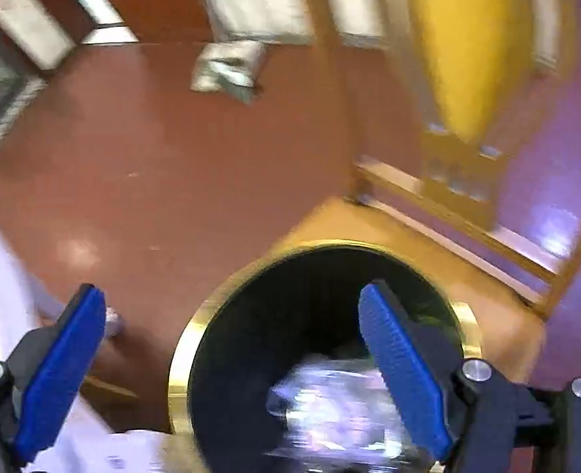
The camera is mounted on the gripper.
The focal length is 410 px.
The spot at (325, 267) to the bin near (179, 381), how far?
~161 millimeters

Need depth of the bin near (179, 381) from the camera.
~325 millimeters

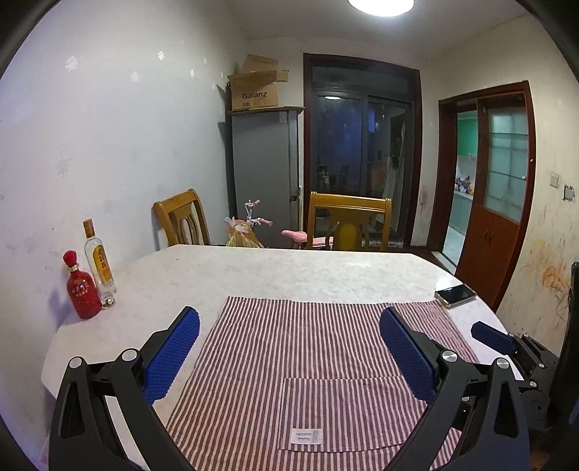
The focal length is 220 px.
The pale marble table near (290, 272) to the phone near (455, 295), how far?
~549 millimeters

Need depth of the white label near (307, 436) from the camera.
~243 millimeters

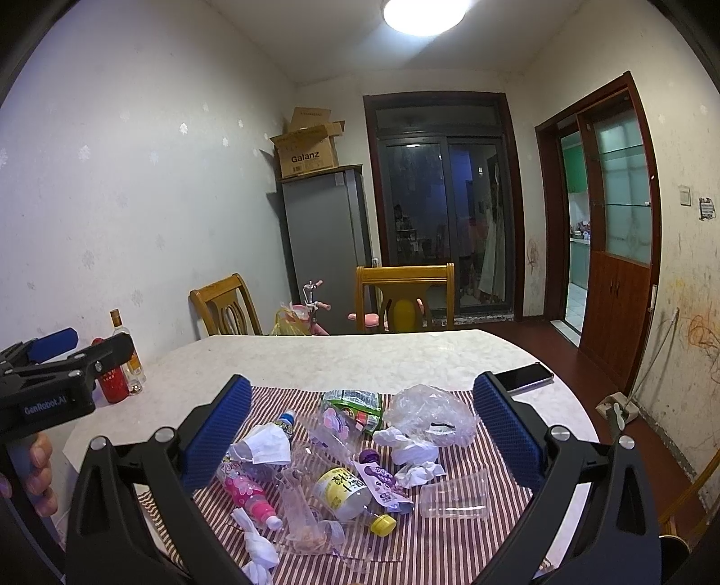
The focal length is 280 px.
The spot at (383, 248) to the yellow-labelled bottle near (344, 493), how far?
~2518 millimeters

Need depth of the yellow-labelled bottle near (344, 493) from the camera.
~279 millimeters

